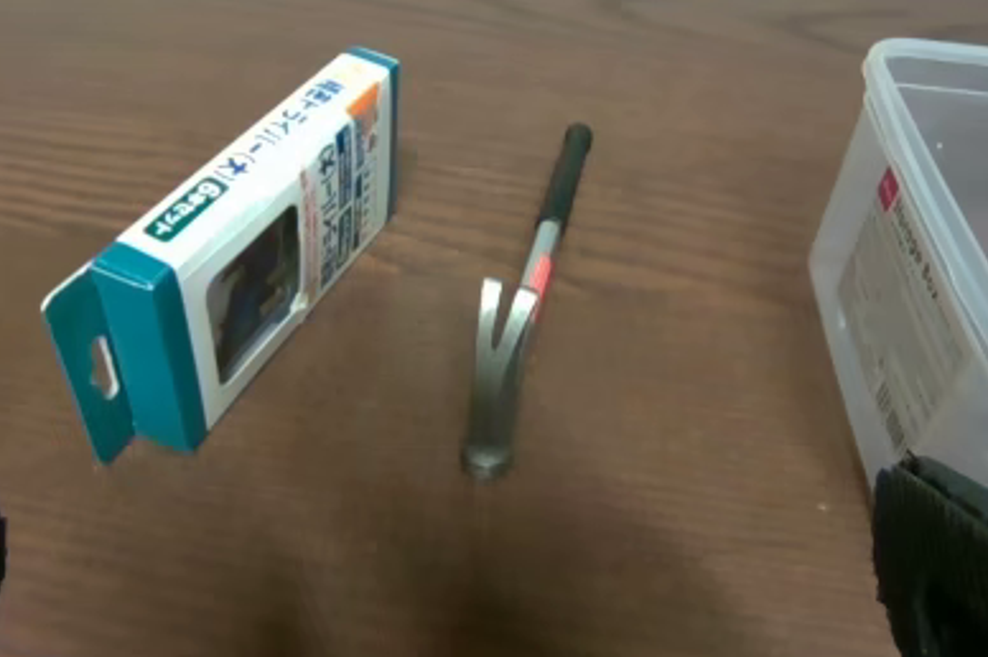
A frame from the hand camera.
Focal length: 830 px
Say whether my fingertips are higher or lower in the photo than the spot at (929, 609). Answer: In the photo, the fingertips appear higher than the spot at (929, 609).
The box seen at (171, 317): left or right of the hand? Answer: Pretty sure it's left.
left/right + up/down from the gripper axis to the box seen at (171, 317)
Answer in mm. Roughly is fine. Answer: It's 79 mm left and 52 mm down in the gripper's frame.
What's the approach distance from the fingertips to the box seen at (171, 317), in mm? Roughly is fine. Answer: Approximately 118 mm.
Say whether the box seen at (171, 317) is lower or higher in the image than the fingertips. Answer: In the image, the box seen at (171, 317) appears higher than the fingertips.
